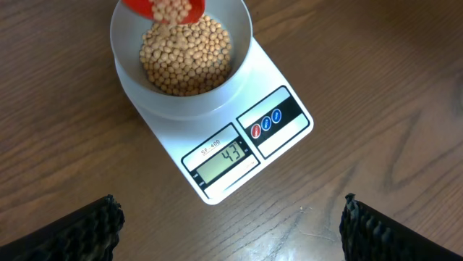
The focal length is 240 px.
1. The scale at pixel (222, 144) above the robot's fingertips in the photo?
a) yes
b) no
a)
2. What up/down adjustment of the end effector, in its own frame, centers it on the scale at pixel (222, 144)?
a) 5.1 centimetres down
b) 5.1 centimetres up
a)
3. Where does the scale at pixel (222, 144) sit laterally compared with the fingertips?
1 centimetre left.
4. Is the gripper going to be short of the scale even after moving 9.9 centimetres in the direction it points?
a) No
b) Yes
b)
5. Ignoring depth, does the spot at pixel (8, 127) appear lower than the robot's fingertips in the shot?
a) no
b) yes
a)
